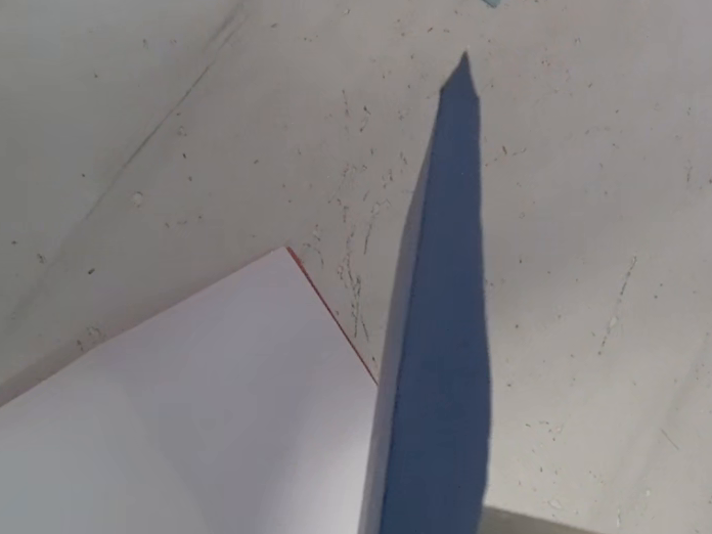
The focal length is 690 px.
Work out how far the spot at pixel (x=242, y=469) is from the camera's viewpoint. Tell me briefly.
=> Roughly 27.0 centimeters.
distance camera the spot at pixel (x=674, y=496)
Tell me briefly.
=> It's roughly 30.5 centimeters from the lens.
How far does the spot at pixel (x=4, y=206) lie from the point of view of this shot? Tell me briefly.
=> It's roughly 28.3 centimeters from the lens.
